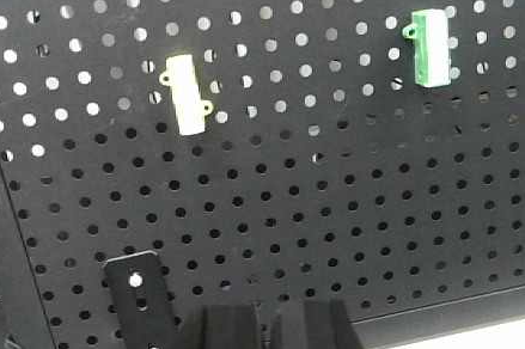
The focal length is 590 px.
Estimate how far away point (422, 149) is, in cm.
33.6
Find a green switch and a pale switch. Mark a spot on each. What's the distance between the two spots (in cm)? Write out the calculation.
Green switch: pixel (433, 48), depth ≈ 30.0 cm
Pale switch: pixel (185, 93), depth ≈ 30.0 cm
Difference in the image plane ≈ 12.7 cm
Depth difference = 30.0 - 30.0 = 0.0 cm
Total distance = √(difference in the image plane² + depth difference²) = √(12.7² + 0.0²) = 12.7 cm
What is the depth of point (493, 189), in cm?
34.8
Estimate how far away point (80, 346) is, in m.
0.340
